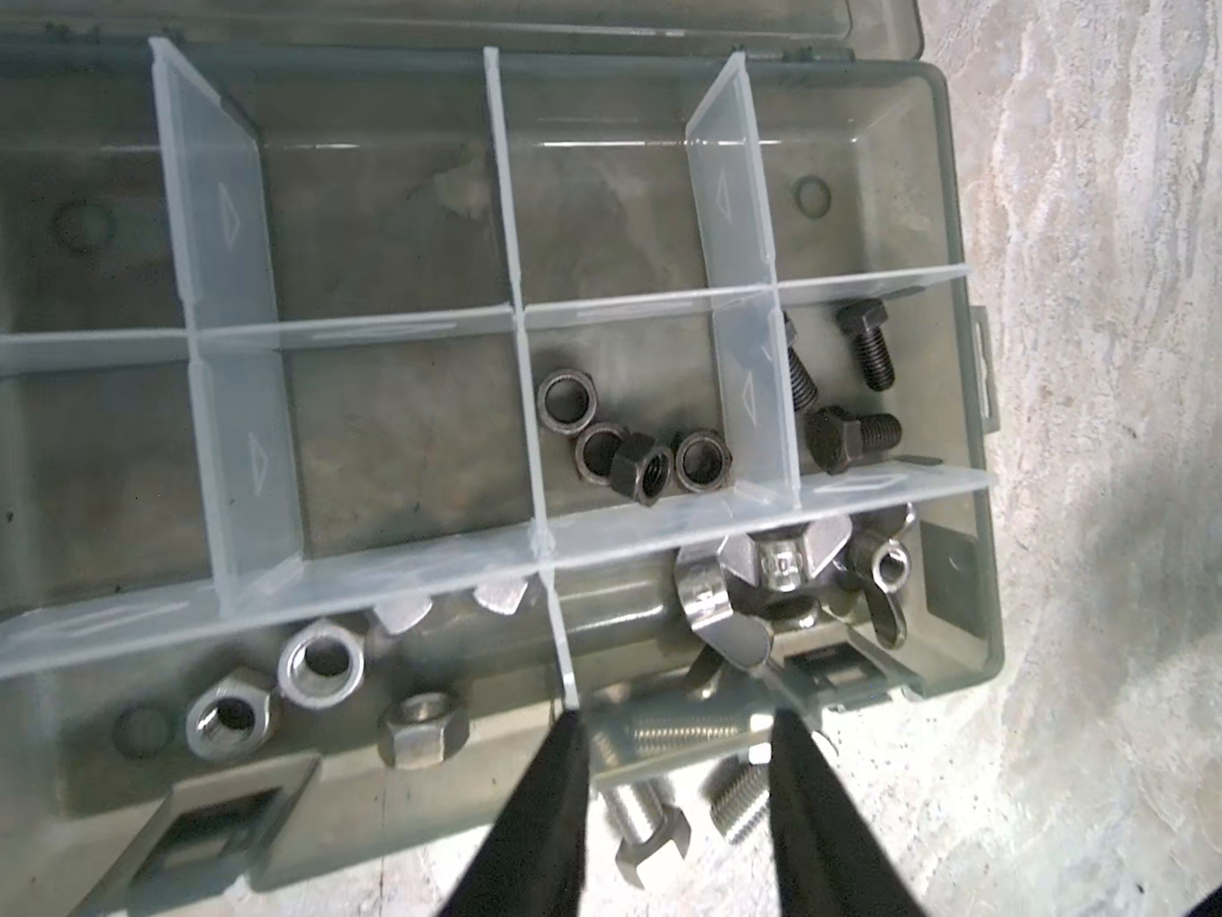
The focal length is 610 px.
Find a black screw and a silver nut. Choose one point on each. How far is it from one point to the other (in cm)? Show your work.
Black screw: at (862, 318), depth ≈ 22.7 cm
Silver nut: at (423, 727), depth ≈ 17.8 cm
Gap in the image plane ≈ 18.5 cm
Depth gap = 22.7 − 17.8 = 4.9 cm
Total distance = √(gap in the image plane² + depth gap²) = √(18.5² + 4.9²) = 19.1 cm
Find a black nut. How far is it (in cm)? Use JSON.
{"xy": [639, 472], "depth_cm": 19.6}
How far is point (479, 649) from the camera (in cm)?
20.5
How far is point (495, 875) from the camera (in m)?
0.063
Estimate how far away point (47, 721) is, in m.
0.172
